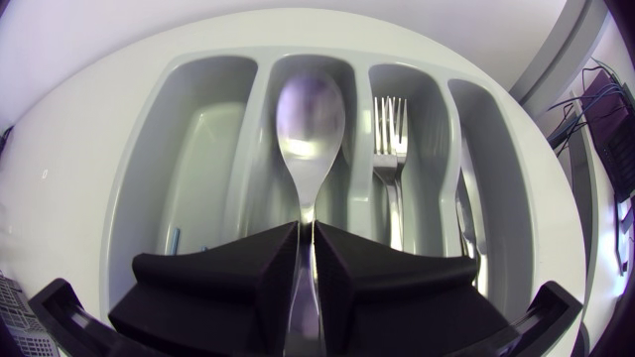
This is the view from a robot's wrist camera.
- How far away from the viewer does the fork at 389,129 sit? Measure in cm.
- Depth: 16.9 centimetres.
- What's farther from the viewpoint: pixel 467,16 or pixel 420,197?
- Pixel 467,16, by depth.
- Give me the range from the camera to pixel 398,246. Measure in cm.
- It's 13.7 centimetres away.
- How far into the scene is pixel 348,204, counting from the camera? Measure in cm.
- The depth is 13.2 centimetres.
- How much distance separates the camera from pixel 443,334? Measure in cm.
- About 2.8 centimetres.
